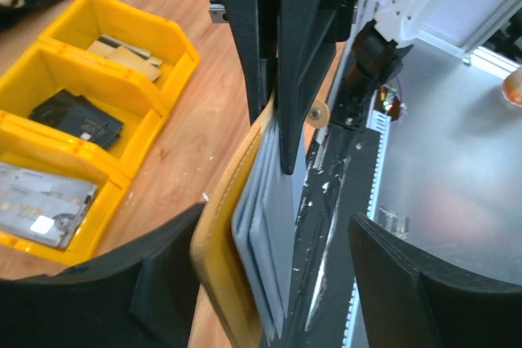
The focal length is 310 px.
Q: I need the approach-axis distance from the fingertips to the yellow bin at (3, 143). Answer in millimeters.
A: 188
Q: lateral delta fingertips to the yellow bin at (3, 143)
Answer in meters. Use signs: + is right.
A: -0.34
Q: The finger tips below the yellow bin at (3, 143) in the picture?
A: yes
